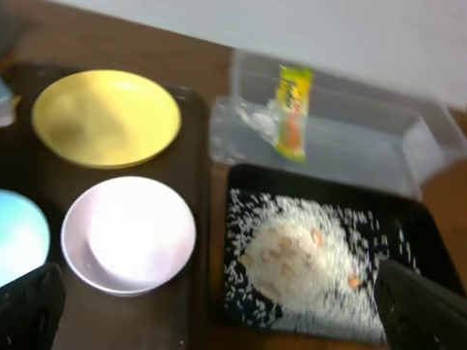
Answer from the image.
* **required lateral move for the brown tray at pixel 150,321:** Left.
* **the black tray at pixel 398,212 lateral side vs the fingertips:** Right.
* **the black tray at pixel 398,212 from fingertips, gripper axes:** Right: 24.7 cm, down: 15.2 cm, forward: 29.2 cm.
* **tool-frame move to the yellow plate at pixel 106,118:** Left: 15.0 cm, down: 4.0 cm, forward: 35.5 cm.
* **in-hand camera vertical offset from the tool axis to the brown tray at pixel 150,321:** Down: 17.4 cm.
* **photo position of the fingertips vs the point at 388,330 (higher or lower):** Higher.
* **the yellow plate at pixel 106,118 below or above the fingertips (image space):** Above.
